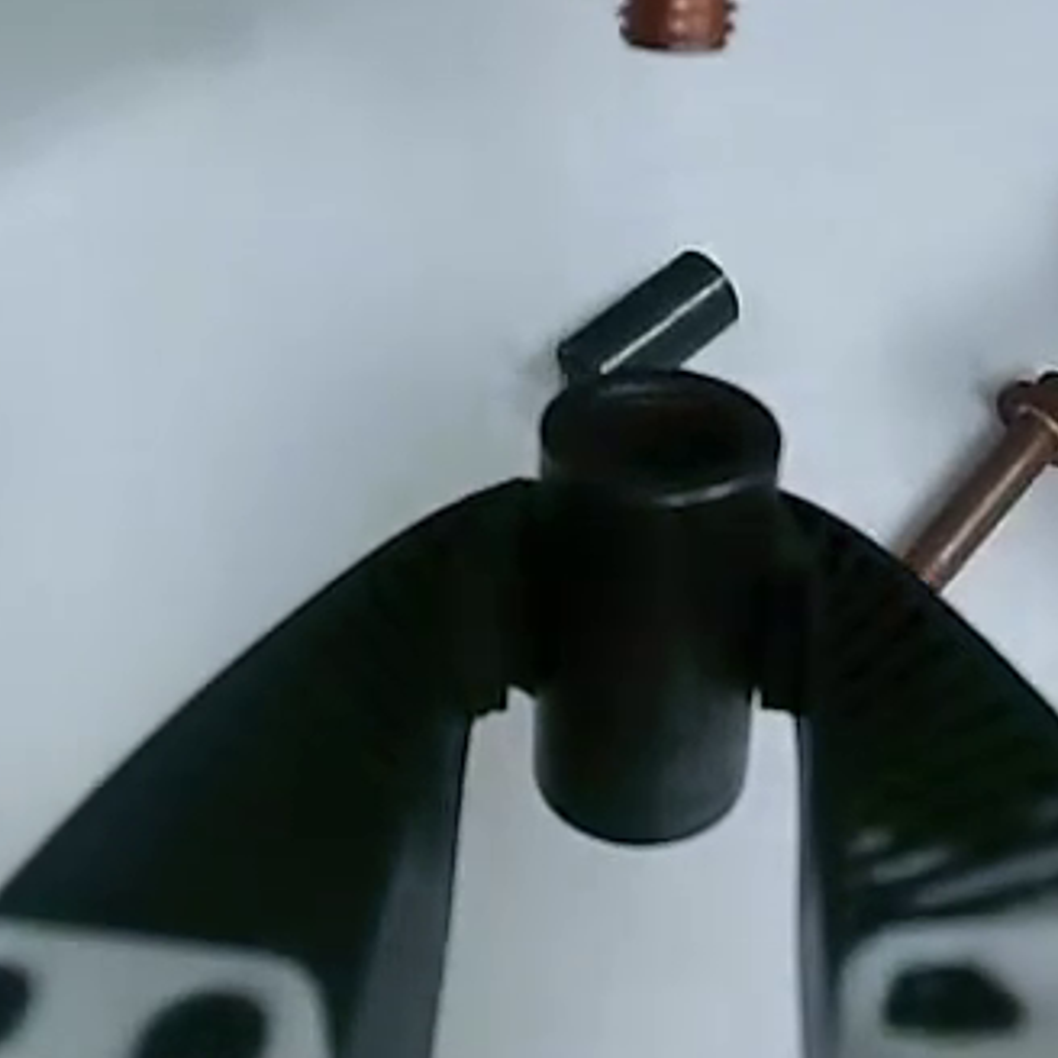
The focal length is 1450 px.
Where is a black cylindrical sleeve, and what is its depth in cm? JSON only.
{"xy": [649, 662], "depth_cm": 12.5}
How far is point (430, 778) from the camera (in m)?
0.097
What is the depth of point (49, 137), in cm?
31.5
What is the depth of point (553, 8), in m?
0.349
